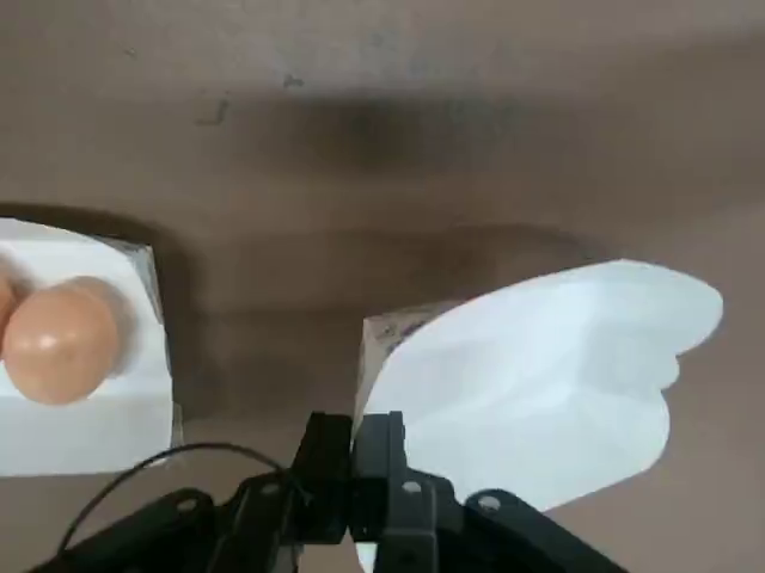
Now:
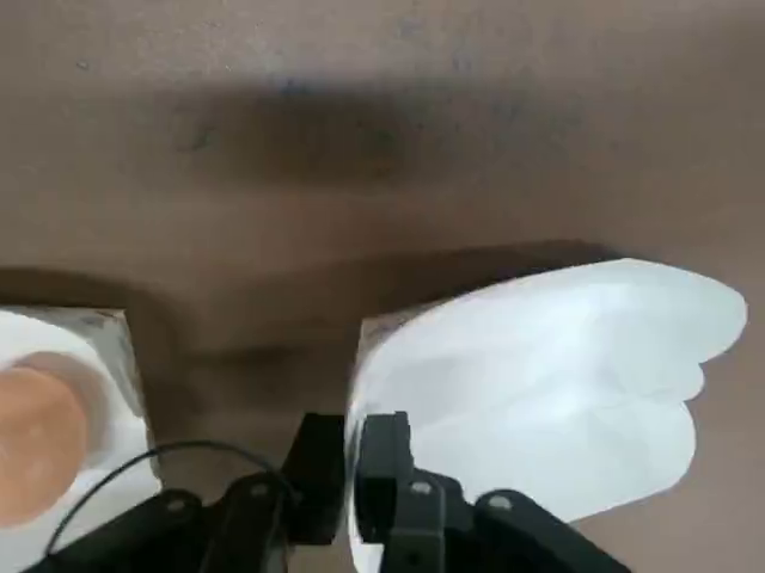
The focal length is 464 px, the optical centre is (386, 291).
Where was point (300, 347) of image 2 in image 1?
[288, 288]
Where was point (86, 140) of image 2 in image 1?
[130, 112]
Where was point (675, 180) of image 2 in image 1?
[598, 170]
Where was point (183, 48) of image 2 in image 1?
[207, 45]
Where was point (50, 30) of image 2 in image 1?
[110, 28]
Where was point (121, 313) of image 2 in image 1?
[149, 247]
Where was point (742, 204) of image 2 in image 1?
[655, 193]
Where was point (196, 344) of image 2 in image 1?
[205, 280]
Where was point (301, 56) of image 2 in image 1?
[297, 56]
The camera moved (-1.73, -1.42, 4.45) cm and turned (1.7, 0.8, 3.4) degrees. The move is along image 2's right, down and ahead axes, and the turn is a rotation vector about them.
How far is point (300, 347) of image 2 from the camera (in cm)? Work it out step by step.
In image 1: (288, 288)
Lens distortion: small
With the camera's turn undone = (288, 288) rotated by (-1.7, -0.8, -3.4) degrees = (282, 308)
Disparity in y = 308 - 347 = -39 px
Pixels from centre = 308 - 291 = 17 px
Depth = (focal length * move down - pixels from centre * move ahead) / disparity = (464 * (-1.42) - 17 * 4.45) / (-39) = (-658.88 - 75.65) / (-39) = -734.53 / (-39) = 18.8 cm
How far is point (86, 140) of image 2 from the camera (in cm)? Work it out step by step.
In image 1: (130, 112)
Lens distortion: small
With the camera's turn undone = (130, 112) rotated by (-1.7, -0.8, -3.4) degrees = (114, 142)
Disparity in x = 114 - 86 = 28 px
Pixels from centre = 114 - 386 = -272 px
Depth = (focal length * move right - pixels from centre * move ahead) / disparity = (464 * (-1.73) - (-272) * 4.45) / 28 = (-802.72 - (-1210.4)) / 28 = 407.68 / 28 = 14.6 cm
